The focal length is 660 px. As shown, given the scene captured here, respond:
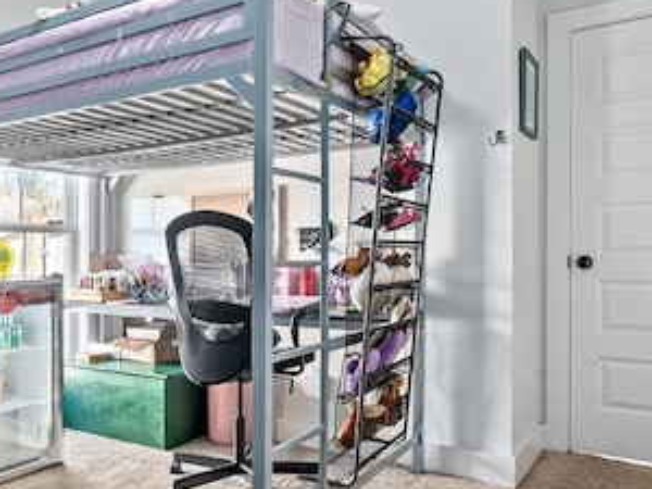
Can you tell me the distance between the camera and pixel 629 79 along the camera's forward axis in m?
3.50

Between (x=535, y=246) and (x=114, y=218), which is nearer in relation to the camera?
(x=535, y=246)

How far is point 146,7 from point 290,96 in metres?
0.62

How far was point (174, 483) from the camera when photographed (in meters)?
2.52

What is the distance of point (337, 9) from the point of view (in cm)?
227

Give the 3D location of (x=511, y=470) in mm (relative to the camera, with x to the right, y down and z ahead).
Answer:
(750, 956, 2970)

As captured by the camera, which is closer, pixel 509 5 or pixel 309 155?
pixel 509 5

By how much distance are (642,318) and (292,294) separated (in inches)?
64.1

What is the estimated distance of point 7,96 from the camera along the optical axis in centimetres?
234

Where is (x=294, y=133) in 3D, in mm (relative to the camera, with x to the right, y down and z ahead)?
(-163, -503, 3083)

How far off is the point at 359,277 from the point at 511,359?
918 millimetres

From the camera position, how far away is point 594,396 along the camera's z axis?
355 centimetres

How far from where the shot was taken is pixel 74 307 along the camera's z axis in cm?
321

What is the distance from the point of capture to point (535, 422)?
11.3ft

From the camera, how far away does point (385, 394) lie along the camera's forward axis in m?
2.67

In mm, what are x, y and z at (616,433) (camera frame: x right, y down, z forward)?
(1341, 915, 3499)

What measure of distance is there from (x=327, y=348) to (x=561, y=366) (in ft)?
5.74

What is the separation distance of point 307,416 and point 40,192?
2.08m

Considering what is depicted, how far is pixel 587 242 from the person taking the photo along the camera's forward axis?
3.56 metres

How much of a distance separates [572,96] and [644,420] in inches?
62.1
